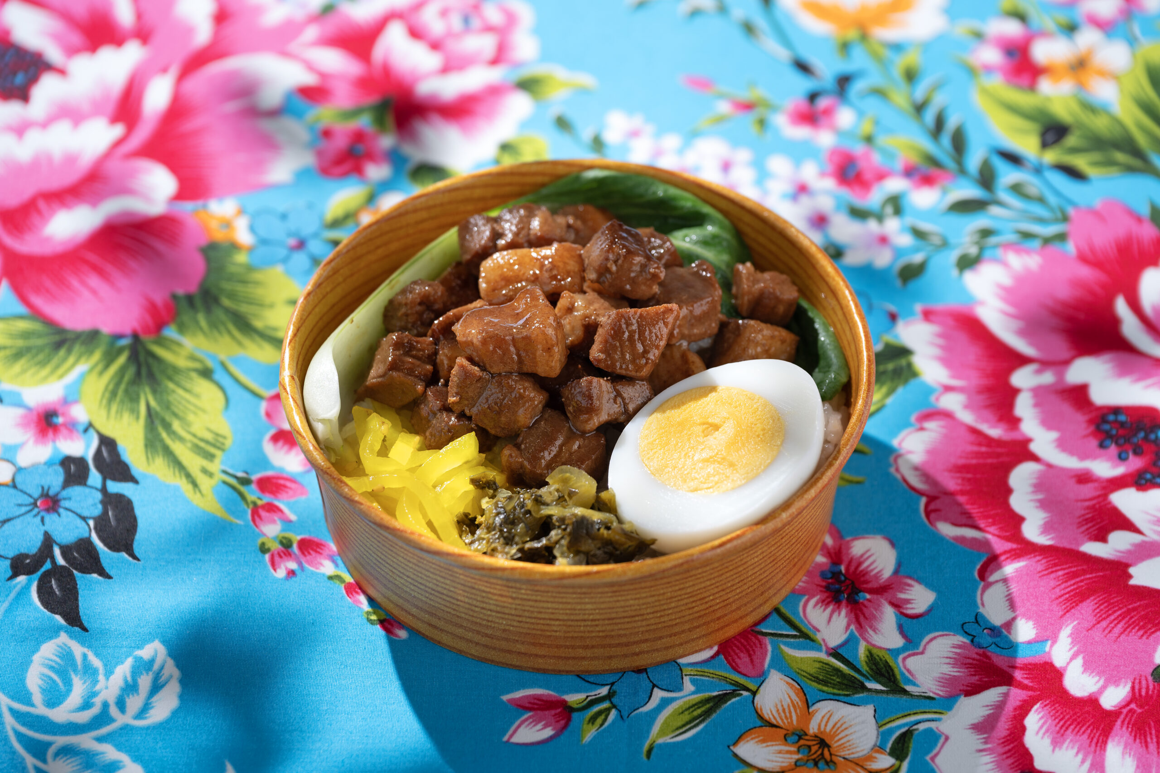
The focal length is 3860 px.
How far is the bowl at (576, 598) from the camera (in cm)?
91.4
